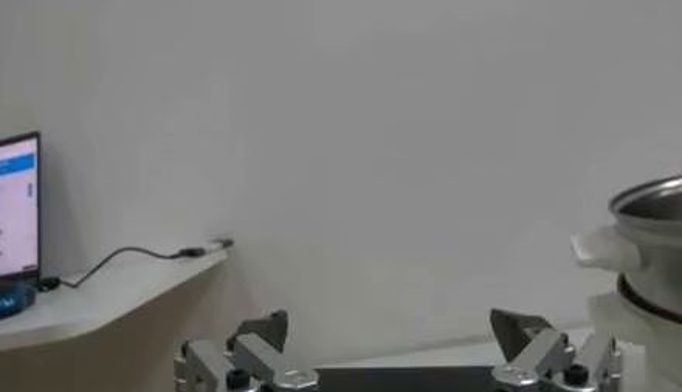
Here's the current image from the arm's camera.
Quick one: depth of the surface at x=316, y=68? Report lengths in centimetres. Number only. 75.3
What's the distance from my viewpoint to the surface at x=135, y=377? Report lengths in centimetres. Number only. 87.3
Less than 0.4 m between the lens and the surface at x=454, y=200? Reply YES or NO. NO
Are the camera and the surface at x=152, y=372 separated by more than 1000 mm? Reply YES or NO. NO
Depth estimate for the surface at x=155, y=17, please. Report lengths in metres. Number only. 0.794
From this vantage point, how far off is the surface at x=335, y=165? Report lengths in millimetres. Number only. 765
